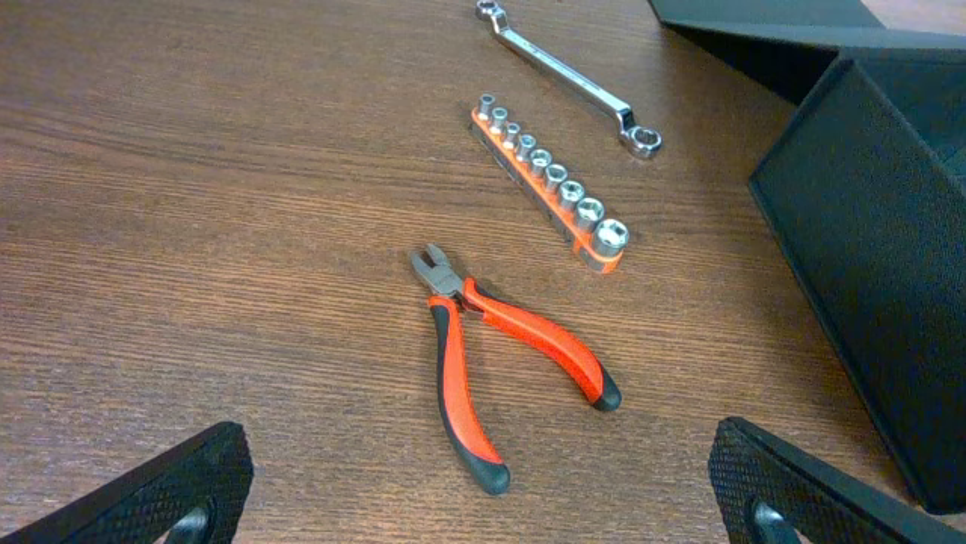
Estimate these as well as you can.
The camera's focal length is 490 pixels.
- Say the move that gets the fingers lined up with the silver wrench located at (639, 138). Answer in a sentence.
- To face the silver wrench located at (639, 138) head-on, the hand should translate 92 millimetres right and 16 millimetres up.
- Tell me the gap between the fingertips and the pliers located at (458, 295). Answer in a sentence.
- Measured at the fingertips, my distance to the pliers located at (458, 295) is 123 millimetres.
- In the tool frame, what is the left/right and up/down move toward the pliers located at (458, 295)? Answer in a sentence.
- The in-plane displacement from the gripper axis to the pliers located at (458, 295) amounts to 11 millimetres left and 32 millimetres down.
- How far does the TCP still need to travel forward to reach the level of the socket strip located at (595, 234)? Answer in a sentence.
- Projected onto the approach axis, the distance from the fingertips to the socket strip located at (595, 234) comes to 145 millimetres.
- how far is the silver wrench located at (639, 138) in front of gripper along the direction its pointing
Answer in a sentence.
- Depth-wise, along the approach, the silver wrench located at (639, 138) lies in front of the fingers by 225 millimetres.
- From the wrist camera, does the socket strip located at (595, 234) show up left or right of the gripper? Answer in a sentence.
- To reach the socket strip located at (595, 234), the hand has to go right.
